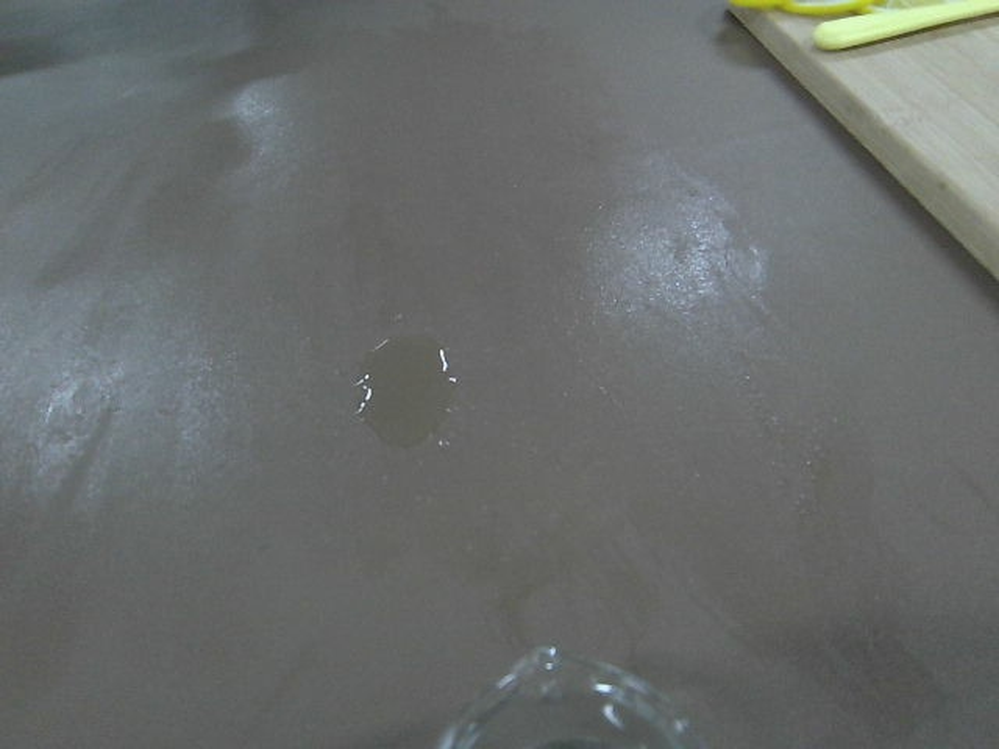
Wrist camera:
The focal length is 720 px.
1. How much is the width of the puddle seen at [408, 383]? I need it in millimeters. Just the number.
41
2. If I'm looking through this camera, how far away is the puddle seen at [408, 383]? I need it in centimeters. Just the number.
27.0
